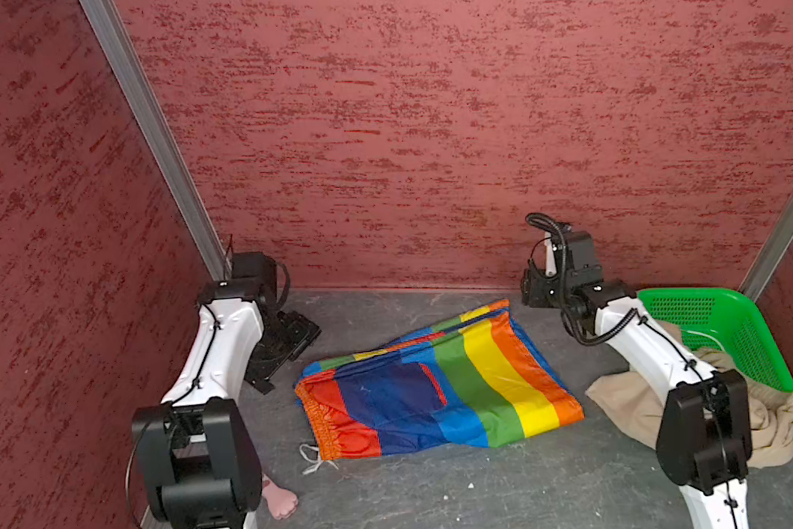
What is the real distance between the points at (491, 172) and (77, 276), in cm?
69.5
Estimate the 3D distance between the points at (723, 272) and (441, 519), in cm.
84.5
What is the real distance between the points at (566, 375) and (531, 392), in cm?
12.7
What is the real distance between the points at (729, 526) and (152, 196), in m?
1.052
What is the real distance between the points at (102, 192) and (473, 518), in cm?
78.4
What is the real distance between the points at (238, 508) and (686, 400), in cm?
48.5
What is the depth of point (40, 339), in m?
0.713
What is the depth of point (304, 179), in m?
1.044
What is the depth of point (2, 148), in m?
0.655
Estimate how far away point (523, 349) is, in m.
1.122
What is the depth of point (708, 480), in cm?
62.2
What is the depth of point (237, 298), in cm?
66.5
